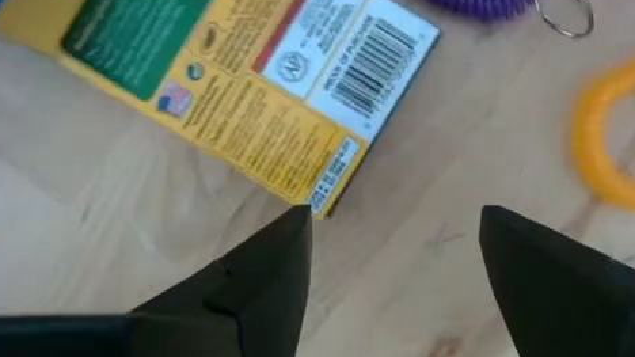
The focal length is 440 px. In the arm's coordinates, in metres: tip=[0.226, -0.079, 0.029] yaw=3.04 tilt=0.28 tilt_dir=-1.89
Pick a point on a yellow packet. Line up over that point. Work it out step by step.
Yellow packet: at (221, 54)
Spot straight below the gripper: (380, 190)
Error right in the image ≈ -0.050 m
Error up in the image ≈ 0.044 m
Image right, in the arm's axes = (cos(yaw), sin(yaw)) = (cos(3.04), sin(3.04)) = (-0.995, 0.101)
Image up, in the arm's axes = (-sin(yaw), cos(yaw)) = (-0.101, -0.995)
Move = error right × image right + error up × image up = -0.050 × (-0.995, 0.101) + 0.044 × (-0.101, -0.995) = (0.045, -0.049) m
Goal = tip + move = (0.226, -0.079) + (0.045, -0.049) = (0.271, -0.128) m
Distance to move = √(0.045² + (-0.049)²) = 0.067 m
Lined up before moving (within 0.02 m)? 0.067 ≥ 0.02, so no
